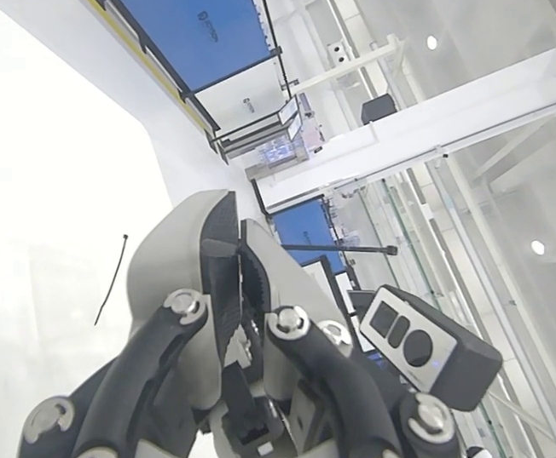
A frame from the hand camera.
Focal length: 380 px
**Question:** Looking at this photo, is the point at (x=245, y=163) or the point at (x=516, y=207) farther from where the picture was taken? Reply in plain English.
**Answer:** The point at (x=516, y=207) is the more distant one.

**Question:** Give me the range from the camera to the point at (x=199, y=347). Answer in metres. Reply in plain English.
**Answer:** Close to 0.09m.

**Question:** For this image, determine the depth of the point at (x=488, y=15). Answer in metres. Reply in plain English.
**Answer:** Approximately 3.30m.

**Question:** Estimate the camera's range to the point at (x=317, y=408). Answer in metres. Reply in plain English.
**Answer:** Its depth is about 0.08m.

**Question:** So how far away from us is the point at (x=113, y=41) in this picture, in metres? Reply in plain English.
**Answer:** About 1.69m.

